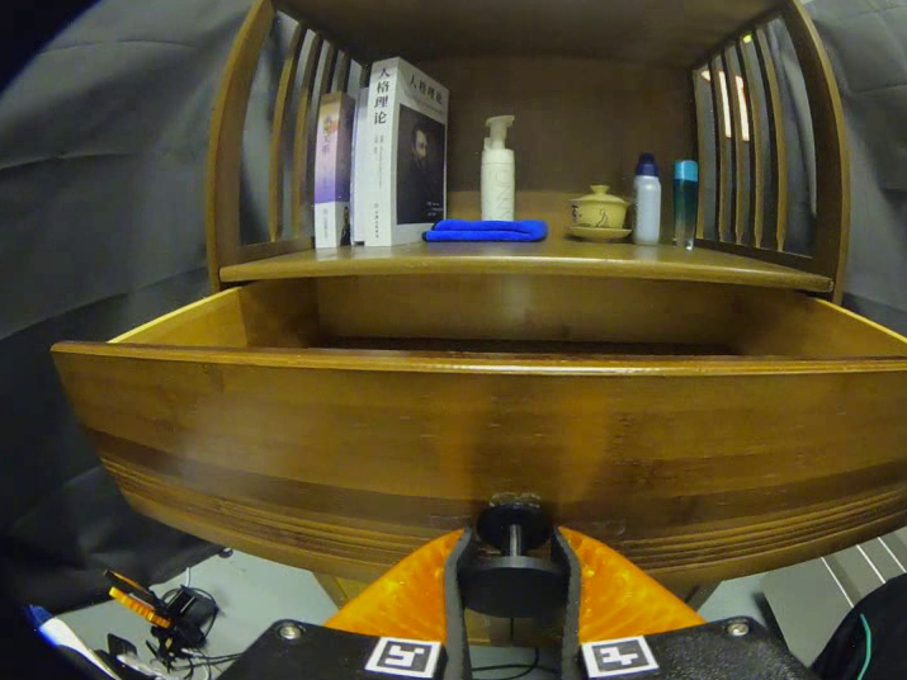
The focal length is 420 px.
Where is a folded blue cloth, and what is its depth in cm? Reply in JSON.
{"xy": [486, 230], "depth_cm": 46.8}
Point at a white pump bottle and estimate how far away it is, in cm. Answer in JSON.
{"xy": [499, 168], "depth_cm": 47.4}
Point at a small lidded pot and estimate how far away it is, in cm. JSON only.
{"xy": [599, 211], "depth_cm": 47.3}
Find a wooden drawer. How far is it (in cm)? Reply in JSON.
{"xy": [519, 439], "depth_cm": 13.4}
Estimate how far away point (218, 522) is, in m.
0.161
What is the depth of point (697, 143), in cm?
51.4
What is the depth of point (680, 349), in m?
0.431
